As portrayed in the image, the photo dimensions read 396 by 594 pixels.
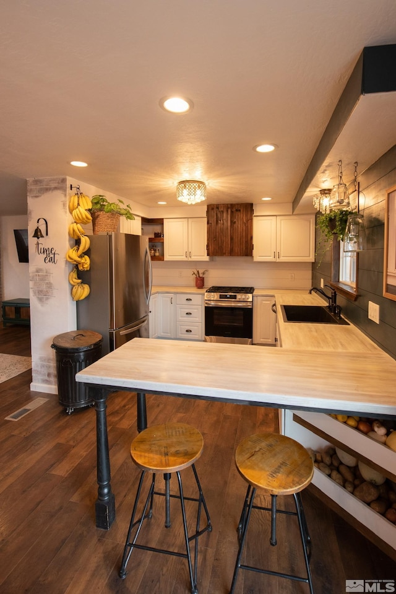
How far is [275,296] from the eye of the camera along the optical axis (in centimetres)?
420

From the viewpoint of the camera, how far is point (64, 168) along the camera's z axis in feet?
8.84

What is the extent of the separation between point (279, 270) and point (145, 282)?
7.98 feet

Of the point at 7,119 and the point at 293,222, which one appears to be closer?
the point at 7,119

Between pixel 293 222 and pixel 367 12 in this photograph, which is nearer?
pixel 367 12

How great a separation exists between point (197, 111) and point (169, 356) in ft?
4.30

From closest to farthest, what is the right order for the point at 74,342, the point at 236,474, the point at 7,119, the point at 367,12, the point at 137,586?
1. the point at 367,12
2. the point at 137,586
3. the point at 7,119
4. the point at 236,474
5. the point at 74,342

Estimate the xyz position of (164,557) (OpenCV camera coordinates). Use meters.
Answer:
(-0.16, 1.27, 1.49)

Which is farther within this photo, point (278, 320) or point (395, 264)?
point (278, 320)

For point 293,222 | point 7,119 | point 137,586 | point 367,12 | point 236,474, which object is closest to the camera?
point 367,12

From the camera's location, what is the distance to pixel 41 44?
3.68 feet

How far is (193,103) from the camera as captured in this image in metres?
1.54

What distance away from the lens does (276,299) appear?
391cm

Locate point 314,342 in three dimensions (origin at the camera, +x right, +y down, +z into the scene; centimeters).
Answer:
(79, 31, 207)

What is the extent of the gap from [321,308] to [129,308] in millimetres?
2065

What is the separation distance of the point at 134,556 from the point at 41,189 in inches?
120

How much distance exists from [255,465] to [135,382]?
61 cm

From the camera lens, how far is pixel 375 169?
1.88m

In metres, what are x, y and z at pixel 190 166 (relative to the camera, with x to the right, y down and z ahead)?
(-0.06, -1.11, 2.63)

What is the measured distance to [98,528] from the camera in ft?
5.42

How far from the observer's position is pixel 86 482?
198 cm

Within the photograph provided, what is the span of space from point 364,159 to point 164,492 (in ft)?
7.77

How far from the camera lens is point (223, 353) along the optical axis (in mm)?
1703
